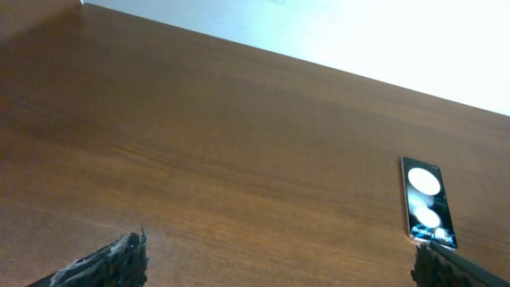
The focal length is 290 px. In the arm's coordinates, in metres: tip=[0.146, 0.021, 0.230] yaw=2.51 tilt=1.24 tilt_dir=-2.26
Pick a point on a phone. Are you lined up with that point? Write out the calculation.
Phone: pixel (430, 222)
Spot straight below the gripper: below the picture
Offset right in the picture ~ 0.266 m
Offset up in the picture ~ 0.188 m
Picture right, in the arm's axes = (cos(yaw), sin(yaw)) = (cos(2.51), sin(2.51)) = (-0.807, 0.590)
Picture up, in the arm's axes = (-sin(yaw), cos(yaw)) = (-0.590, -0.807)
Move = offset right * picture right + offset up * picture up = 0.266 * (-0.807, 0.590) + 0.188 * (-0.590, -0.807) = (-0.326, 0.005) m
Goal = tip + move = (0.146, 0.021) + (-0.326, 0.005) = (-0.180, 0.026) m
Distance to move = sqrt((-0.326)**2 + 0.005**2) = 0.326 m
Lined up (within 0.02 m)? 0.326 >= 0.02, so no
